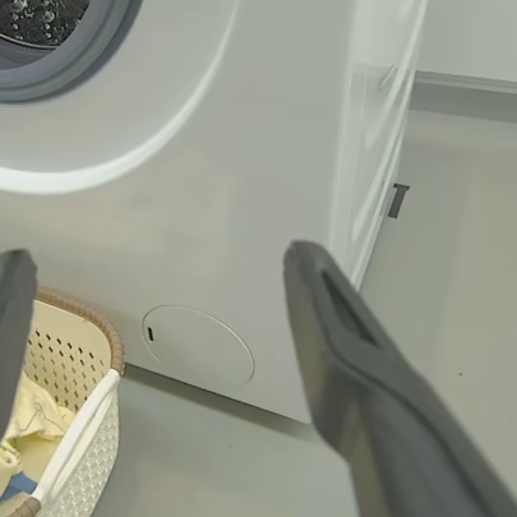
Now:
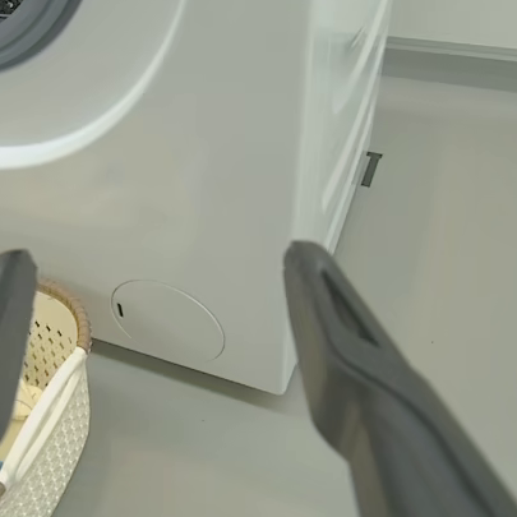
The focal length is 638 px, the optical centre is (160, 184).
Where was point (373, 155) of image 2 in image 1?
[400, 186]
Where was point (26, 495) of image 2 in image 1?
[58, 514]
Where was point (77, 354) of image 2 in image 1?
[110, 377]
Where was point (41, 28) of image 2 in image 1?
[86, 61]
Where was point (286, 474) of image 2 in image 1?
[313, 503]
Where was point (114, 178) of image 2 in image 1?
[150, 205]
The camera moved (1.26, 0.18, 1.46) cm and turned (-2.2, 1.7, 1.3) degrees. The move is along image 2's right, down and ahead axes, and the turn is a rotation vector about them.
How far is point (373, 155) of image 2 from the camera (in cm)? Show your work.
In image 1: (400, 186)
Lens distortion: small
Without the rotation = (400, 186) rotated by (2.2, -1.7, -1.3) degrees = (379, 156)
Disparity in x = 379 - 373 = 6 px, too small to triangulate
Depth by eye: about 86.0 cm
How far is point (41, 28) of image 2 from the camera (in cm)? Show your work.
In image 1: (86, 61)
Lens distortion: small
Without the rotation = (86, 61) rotated by (2.2, -1.7, -1.3) degrees = (63, 37)
Disparity in x = 63 - 41 = 22 px
Pixels from centre = 63 - 160 = -97 px
Depth = (focal length * move right - pixels from centre * move ahead) / disparity = (638 * 1.26 - (-97) * 1.46) / 22 = (803.88 - (-141.62)) / 22 = 945.5 / 22 = 43.0 cm
